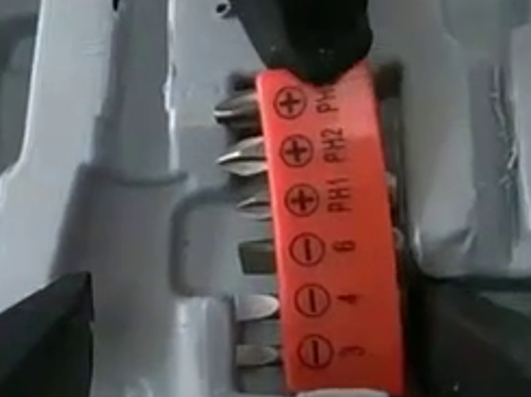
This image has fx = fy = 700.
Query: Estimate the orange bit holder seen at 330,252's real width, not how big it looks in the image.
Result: 1.7 cm.
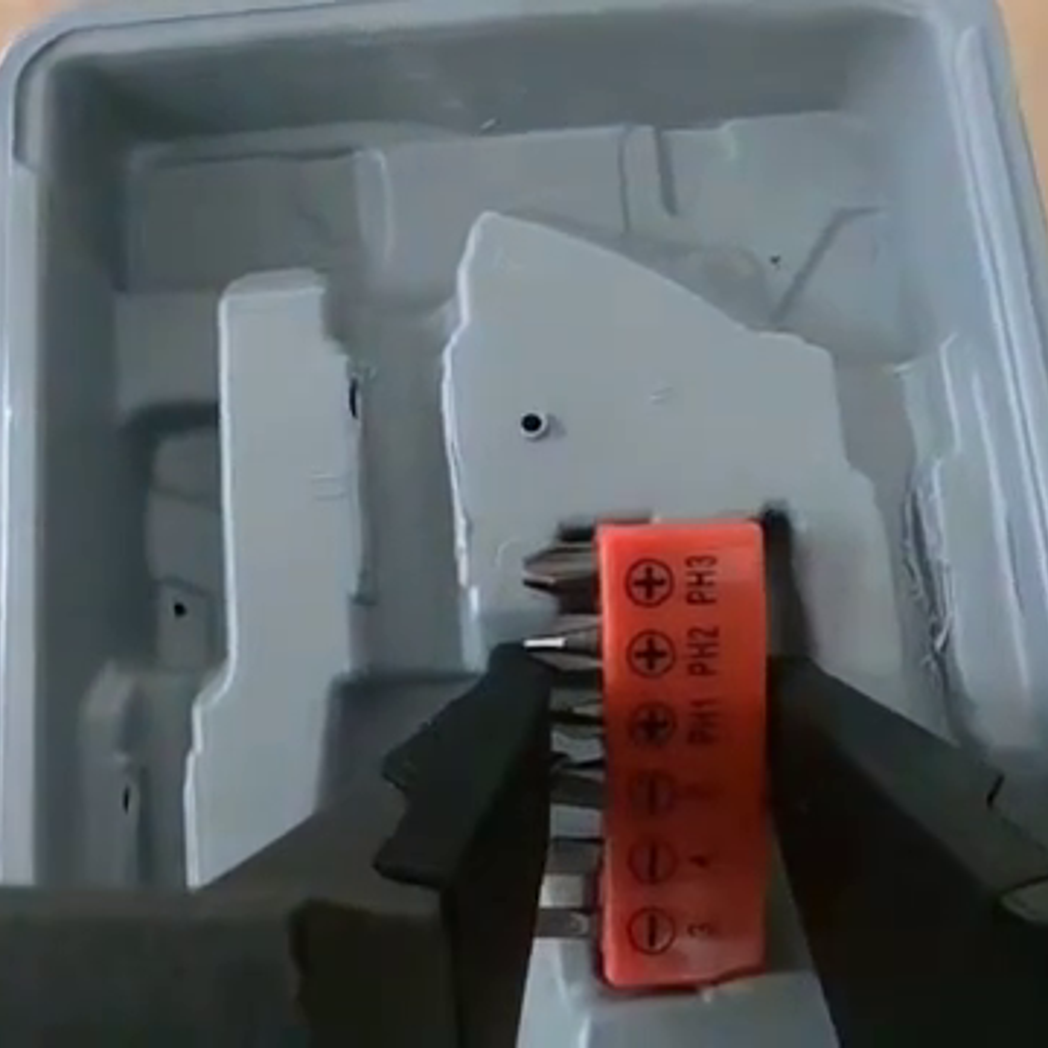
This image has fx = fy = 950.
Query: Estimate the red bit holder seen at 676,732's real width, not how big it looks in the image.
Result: 1.5 cm.
